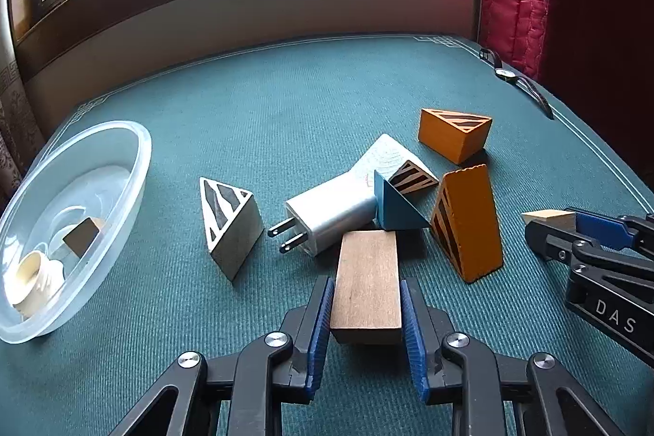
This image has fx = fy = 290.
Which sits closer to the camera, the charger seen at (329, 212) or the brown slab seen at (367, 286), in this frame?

the brown slab

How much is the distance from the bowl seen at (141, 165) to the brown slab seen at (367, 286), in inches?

approximately 6.5 in

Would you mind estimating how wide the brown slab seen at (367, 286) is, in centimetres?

approximately 2.7 cm

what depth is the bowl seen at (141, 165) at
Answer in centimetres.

approximately 15.1 cm

